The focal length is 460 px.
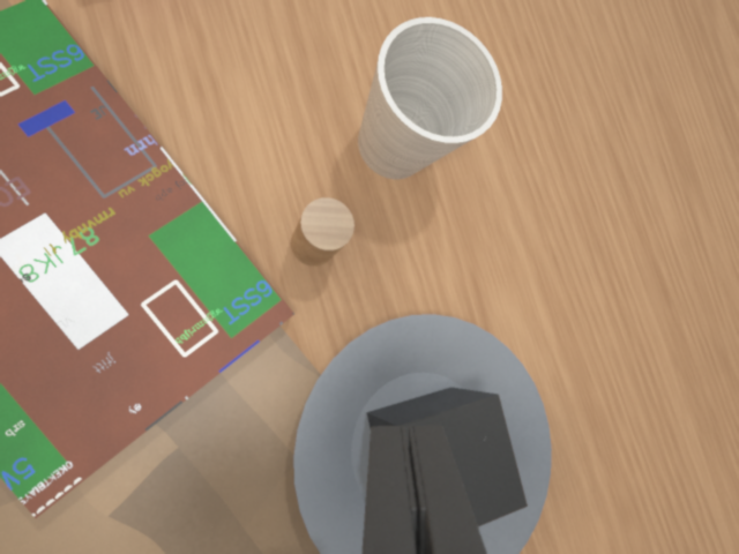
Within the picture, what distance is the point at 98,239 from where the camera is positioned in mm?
228

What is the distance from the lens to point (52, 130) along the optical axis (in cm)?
23.0

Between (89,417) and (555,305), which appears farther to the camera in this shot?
(555,305)

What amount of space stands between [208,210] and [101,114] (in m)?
0.072

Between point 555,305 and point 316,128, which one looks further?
point 555,305

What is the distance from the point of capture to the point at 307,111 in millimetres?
293

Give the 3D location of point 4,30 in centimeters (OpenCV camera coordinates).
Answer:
(-18.3, -12.3, 23.1)

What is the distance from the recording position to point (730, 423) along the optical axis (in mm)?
347

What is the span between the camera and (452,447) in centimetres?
22.0

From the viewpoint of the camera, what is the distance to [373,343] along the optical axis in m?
0.262

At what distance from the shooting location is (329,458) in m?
0.250

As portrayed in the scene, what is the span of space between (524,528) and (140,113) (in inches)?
12.84

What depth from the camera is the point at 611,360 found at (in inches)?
12.85

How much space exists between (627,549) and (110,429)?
12.80 inches

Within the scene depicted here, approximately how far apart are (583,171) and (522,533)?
0.828 ft

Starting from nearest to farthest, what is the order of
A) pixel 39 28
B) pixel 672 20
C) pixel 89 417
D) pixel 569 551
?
pixel 89 417 → pixel 39 28 → pixel 569 551 → pixel 672 20

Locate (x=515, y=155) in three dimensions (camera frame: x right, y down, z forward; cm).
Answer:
(10.5, -8.8, 33.2)
